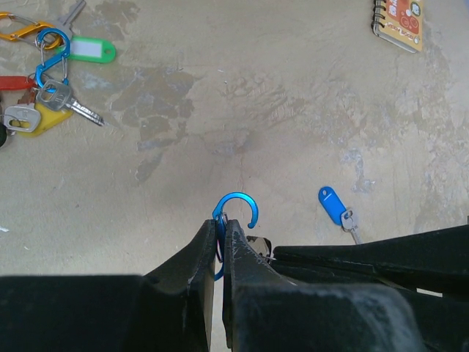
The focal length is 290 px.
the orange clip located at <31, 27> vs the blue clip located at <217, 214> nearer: the blue clip
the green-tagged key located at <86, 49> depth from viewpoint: 248 millimetres
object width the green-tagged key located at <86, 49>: 22 millimetres
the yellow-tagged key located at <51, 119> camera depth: 233 millimetres
